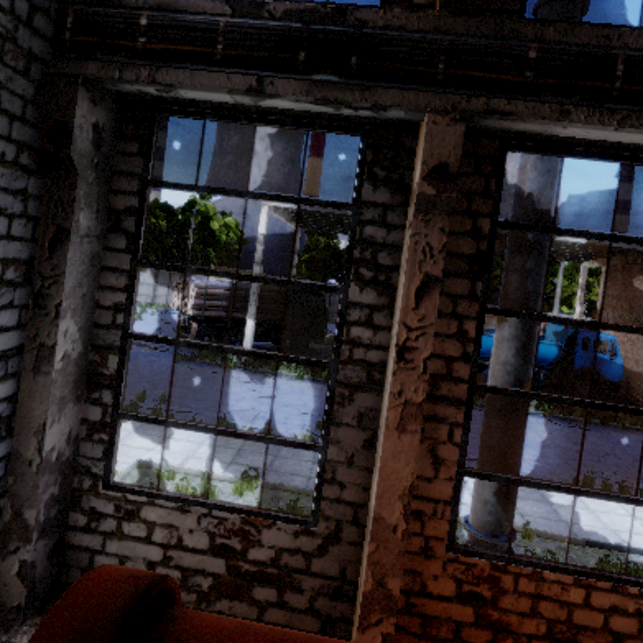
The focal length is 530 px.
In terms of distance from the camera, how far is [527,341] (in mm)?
7511

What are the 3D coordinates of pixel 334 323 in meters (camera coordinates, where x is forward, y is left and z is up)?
(50.69, -1.21, 0.05)

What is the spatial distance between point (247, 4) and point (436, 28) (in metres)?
2.07

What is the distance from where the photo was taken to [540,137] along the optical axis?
6.29 m

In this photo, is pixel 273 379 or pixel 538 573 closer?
pixel 538 573

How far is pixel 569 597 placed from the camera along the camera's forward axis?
6791mm

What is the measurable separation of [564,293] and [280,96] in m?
52.0

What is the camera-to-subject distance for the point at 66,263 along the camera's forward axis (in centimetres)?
608

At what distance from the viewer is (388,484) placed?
602 centimetres

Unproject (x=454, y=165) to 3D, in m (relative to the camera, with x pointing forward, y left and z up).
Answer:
(5.43, -1.39, 1.66)

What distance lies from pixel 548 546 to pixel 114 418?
9250 mm

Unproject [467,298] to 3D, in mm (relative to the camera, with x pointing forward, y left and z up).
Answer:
(6544, -1798, 312)

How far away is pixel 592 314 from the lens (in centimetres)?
5190

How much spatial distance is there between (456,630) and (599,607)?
1725 mm

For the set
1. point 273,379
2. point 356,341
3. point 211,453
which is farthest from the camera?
point 273,379

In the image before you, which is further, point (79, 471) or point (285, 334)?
point (285, 334)

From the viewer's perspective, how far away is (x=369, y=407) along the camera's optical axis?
22.2 ft

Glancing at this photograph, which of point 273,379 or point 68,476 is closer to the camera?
point 68,476

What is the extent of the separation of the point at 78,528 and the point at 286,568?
2.84 m

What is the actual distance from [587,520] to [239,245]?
195 ft

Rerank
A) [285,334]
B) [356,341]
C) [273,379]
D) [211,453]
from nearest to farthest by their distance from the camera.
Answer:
[356,341] < [211,453] < [273,379] < [285,334]

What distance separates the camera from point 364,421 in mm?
6787

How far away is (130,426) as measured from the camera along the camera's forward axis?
14.9 meters
